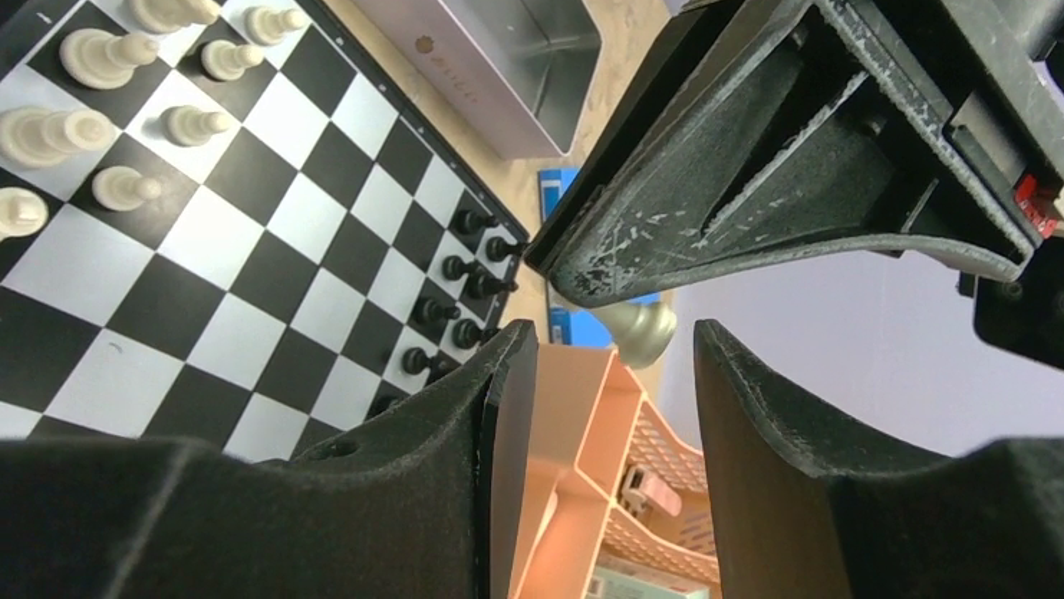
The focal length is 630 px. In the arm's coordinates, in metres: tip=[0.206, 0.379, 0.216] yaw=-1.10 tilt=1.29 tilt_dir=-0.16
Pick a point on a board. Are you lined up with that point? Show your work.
Board: pixel (208, 322)
Spot straight below the gripper: (167, 303)
Gap right in the image ≈ 0.016 m
Gap up in the image ≈ -0.009 m
Image right, in the arm's axes = (cos(yaw), sin(yaw)) = (cos(-1.10), sin(-1.10)) = (0.454, -0.891)
Image up, in the arm's axes = (-sin(yaw), cos(yaw)) = (0.891, 0.454)
Move = gap right × image right + gap up × image up = 0.016 × (0.454, -0.891) + (-0.009) × (0.891, 0.454) = (-0.001, -0.018) m
Goal = tip + move = (0.206, 0.379) + (-0.001, -0.018) = (0.205, 0.361) m
Length of the move = √((-0.001)² + (-0.018)²) = 0.018 m
Lined up (within 0.02 m)? 0.018 < 0.02, so yes
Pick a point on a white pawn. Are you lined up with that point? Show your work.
White pawn: pixel (124, 190)
Spot straight below the gripper: (167, 303)
Gap right in the image ≈ -0.019 m
Gap up in the image ≈ 0.040 m
Image right, in the arm's axes = (cos(yaw), sin(yaw)) = (cos(-1.10), sin(-1.10)) = (0.454, -0.891)
Image up, in the arm's axes = (-sin(yaw), cos(yaw)) = (0.891, 0.454)
Move = gap right × image right + gap up × image up = -0.019 × (0.454, -0.891) + 0.040 × (0.891, 0.454) = (0.027, 0.035) m
Goal = tip + move = (0.206, 0.379) + (0.027, 0.035) = (0.233, 0.414) m
Length of the move = √(0.027² + 0.035²) = 0.044 m
Lined up (within 0.02 m)? 0.044 ≥ 0.02, so no
